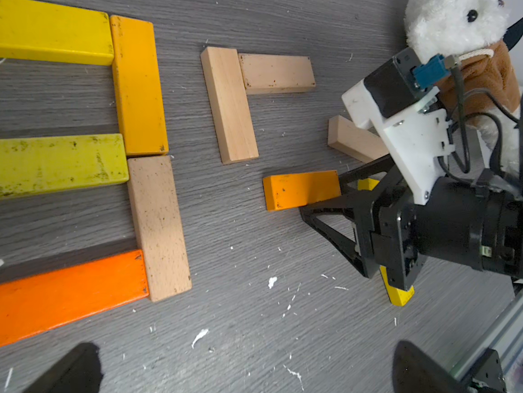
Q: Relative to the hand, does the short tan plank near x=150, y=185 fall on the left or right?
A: left
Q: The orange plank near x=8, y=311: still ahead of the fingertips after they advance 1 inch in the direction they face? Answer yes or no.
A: yes
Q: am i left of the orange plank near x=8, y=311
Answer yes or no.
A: no
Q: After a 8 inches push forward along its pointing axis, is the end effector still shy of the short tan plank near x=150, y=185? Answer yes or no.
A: no
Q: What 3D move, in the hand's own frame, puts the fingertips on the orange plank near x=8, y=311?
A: left 4.7 inches; down 1.4 inches; forward 2.0 inches
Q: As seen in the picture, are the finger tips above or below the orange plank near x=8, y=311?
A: below
